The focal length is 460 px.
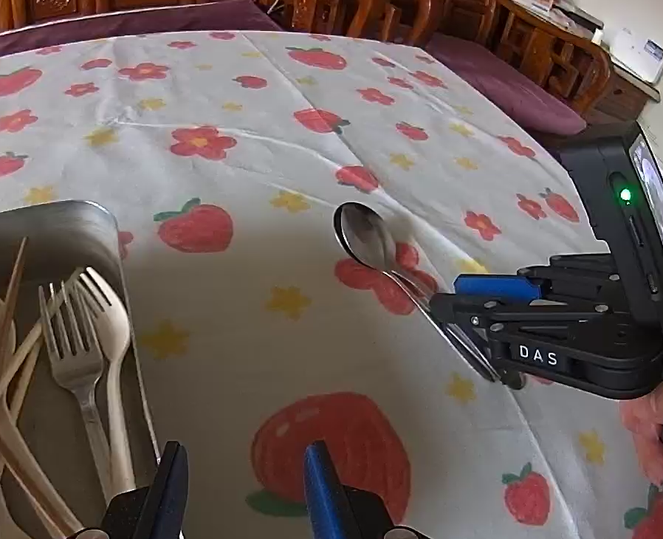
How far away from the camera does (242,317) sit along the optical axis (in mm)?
244

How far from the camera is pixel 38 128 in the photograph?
1.086 feet

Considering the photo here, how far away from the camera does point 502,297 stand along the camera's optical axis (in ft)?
0.80

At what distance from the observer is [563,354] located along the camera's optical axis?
0.17 metres

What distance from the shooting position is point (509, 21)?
131.5 cm

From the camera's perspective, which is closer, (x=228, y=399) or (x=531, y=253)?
(x=228, y=399)

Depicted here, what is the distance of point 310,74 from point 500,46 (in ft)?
4.00

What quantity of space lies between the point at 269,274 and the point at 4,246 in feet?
0.50

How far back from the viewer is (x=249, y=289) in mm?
258

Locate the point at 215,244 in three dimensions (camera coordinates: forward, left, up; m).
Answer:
(0.277, 0.072, 0.017)

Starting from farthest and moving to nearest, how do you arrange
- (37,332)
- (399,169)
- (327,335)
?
(399,169) > (327,335) > (37,332)

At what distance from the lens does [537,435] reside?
9.54 inches

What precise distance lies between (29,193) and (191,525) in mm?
256

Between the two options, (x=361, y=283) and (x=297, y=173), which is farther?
(x=297, y=173)

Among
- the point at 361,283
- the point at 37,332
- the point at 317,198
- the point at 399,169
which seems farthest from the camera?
the point at 399,169

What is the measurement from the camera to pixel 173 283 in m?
0.25

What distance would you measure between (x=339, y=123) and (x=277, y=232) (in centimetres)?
18.4

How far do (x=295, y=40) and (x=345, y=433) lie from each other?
56.8cm

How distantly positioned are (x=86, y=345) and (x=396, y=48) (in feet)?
2.24

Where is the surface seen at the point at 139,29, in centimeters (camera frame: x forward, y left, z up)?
(83.5, 38.4, 54.7)

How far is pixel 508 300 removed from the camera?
24.0 cm

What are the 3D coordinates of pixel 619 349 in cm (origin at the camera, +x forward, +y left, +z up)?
(15.8, -12.0, -2.7)

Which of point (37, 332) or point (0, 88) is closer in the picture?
point (37, 332)
